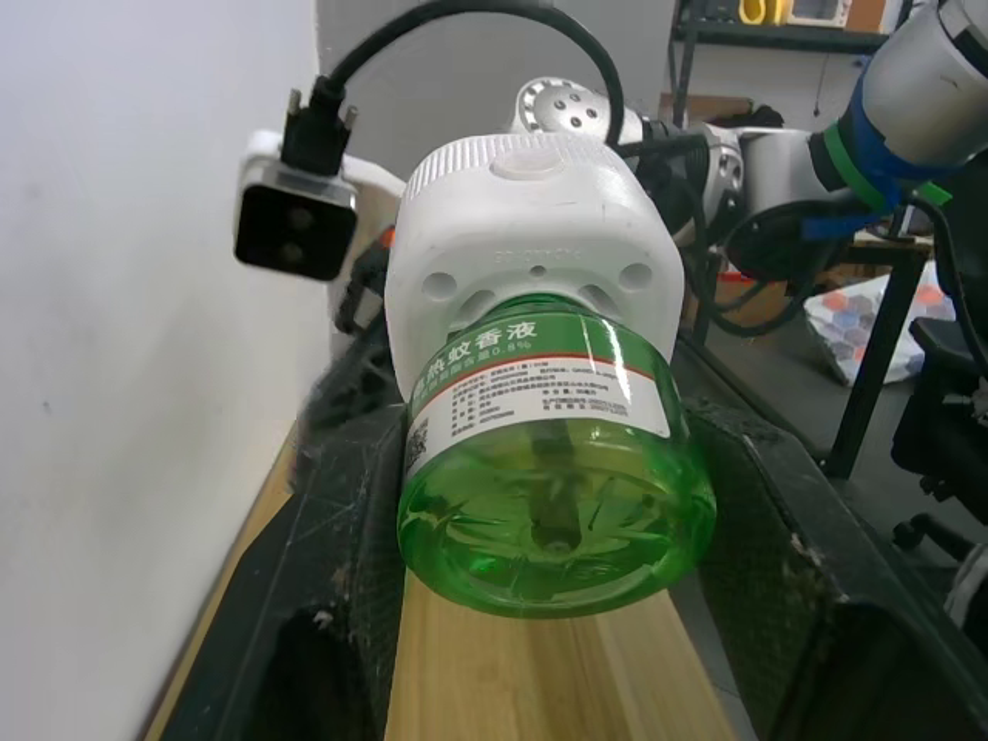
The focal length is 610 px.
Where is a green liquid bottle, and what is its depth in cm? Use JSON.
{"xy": [558, 497], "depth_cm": 7.2}
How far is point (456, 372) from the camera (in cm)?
7.9
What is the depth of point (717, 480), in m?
0.08
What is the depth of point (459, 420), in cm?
7.3
